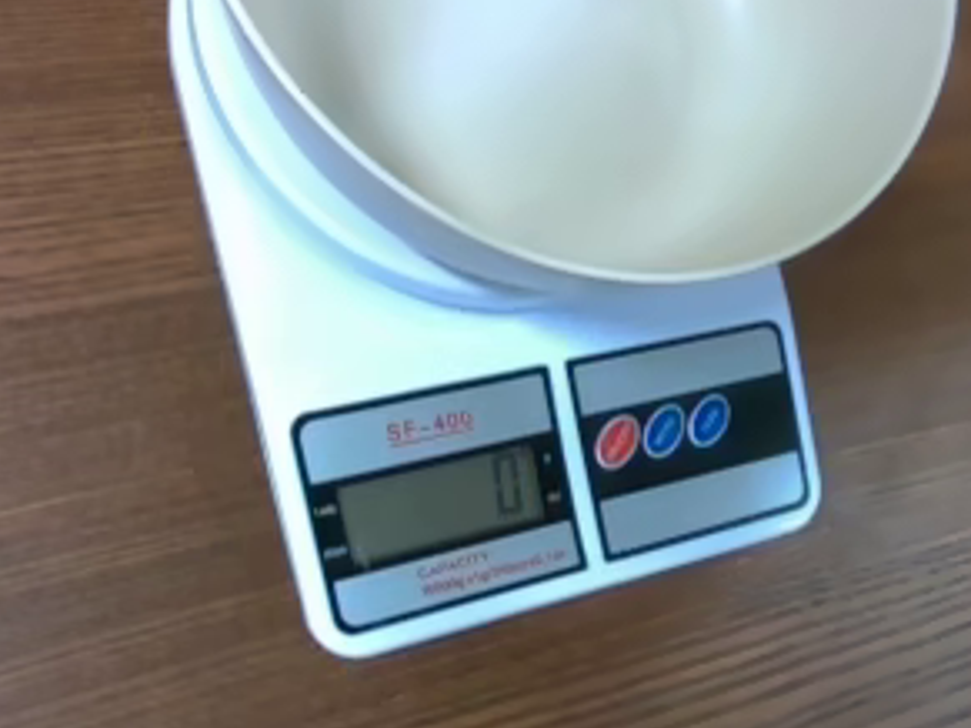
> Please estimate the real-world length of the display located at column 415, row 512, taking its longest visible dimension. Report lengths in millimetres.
Approx. 51 mm
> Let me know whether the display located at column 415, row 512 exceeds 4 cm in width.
No
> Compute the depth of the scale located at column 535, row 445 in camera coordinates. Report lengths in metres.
Approx. 0.285 m
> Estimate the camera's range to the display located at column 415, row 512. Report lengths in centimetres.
Approx. 27.3 cm
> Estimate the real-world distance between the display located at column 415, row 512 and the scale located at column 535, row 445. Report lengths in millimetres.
Approx. 36 mm
